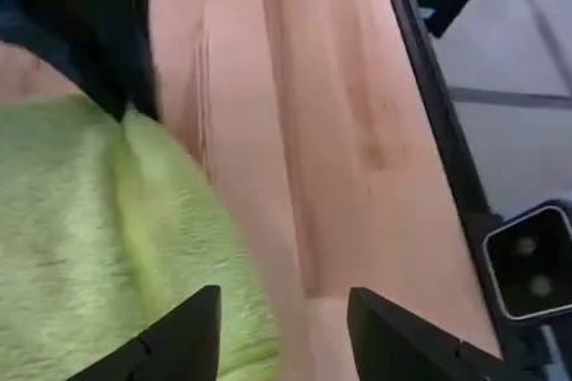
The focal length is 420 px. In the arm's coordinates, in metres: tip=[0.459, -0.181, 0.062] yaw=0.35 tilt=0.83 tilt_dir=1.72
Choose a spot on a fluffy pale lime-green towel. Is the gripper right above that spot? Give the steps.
Fluffy pale lime-green towel: pixel (35, 224)
Where the gripper would land: (243, 357)
Gap right in the image ≈ -0.090 m
Gap up in the image ≈ 0.050 m
Image right, in the arm's axes = (cos(yaw), sin(yaw)) = (cos(0.35), sin(0.35)) = (0.939, 0.343)
Image up, in the arm's axes = (-sin(yaw), cos(yaw)) = (-0.343, 0.939)
Move = gap right · image right + gap up · image up = -0.090 · (0.939, 0.343) + 0.050 · (-0.343, 0.939) = (-0.102, 0.016) m
Goal = tip + move = (0.459, -0.181) + (-0.102, 0.016) = (0.357, -0.165) m
Distance to move = √((-0.102)² + 0.016²) = 0.103 m
Lined up (within 0.02 m)? 0.103 ≥ 0.02, so no
